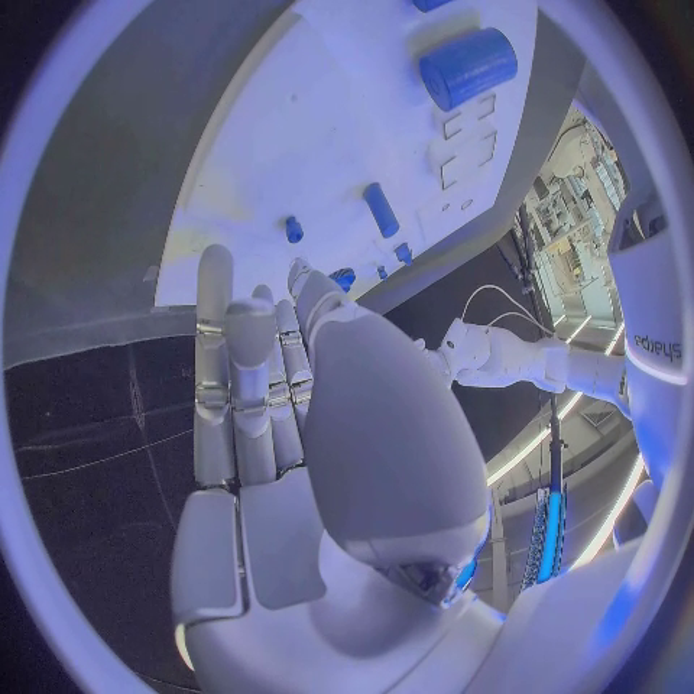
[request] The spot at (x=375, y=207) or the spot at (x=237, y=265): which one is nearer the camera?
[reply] spot at (x=375, y=207)
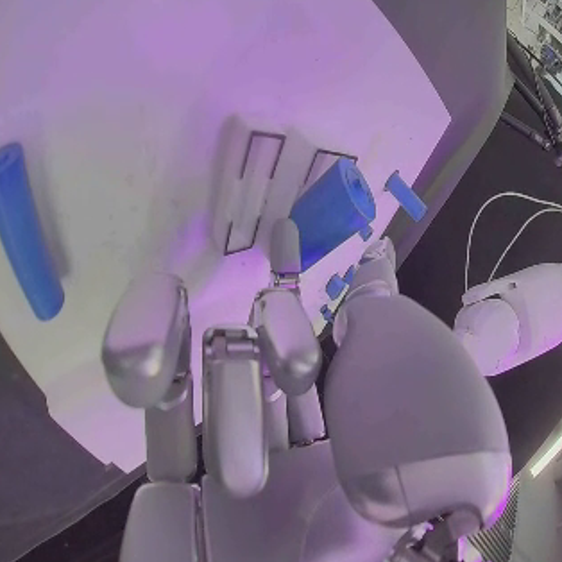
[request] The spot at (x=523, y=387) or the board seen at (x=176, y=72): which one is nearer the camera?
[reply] board seen at (x=176, y=72)
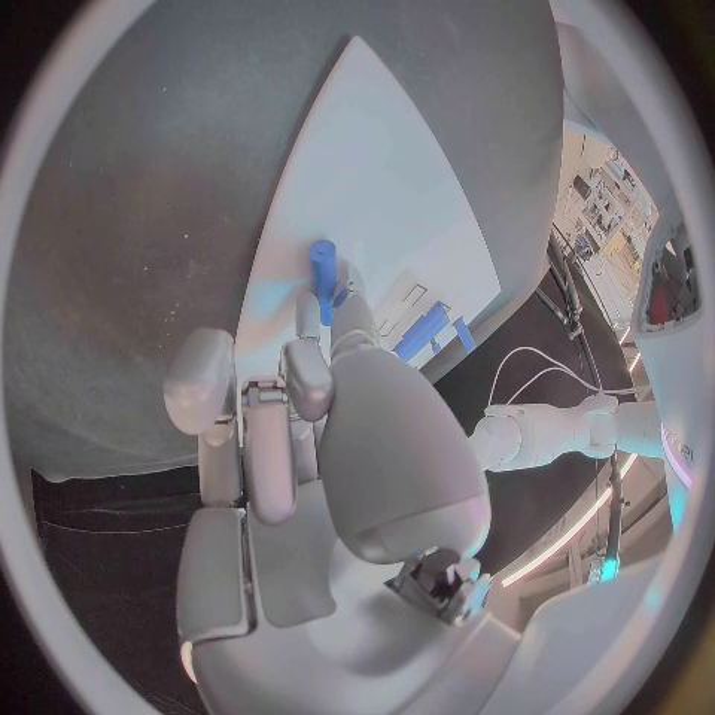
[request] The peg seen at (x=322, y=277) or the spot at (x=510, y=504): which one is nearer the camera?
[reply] peg seen at (x=322, y=277)
